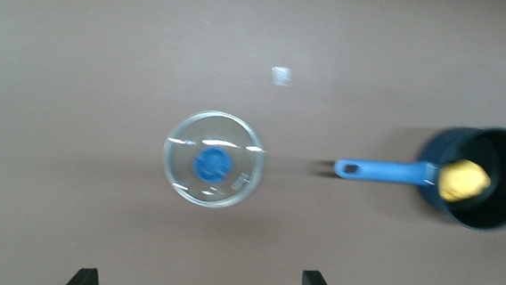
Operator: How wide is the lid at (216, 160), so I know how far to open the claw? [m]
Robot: Close to 0.176 meters.
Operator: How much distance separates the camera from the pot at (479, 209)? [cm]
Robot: Looks like 60.8 centimeters.
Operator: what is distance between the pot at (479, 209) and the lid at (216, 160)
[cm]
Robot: Best guess: 47.8 centimeters.
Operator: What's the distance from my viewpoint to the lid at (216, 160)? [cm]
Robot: 55.7 centimeters from the camera.
